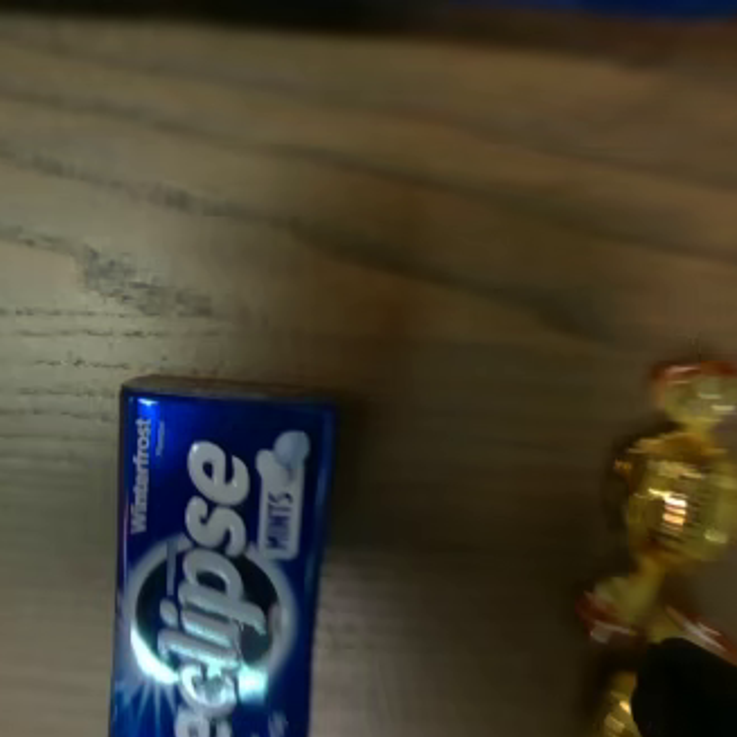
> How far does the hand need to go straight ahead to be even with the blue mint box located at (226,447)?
3.8 cm
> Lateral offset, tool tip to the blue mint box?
1.4 cm left
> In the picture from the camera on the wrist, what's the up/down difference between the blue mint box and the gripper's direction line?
0.7 cm up
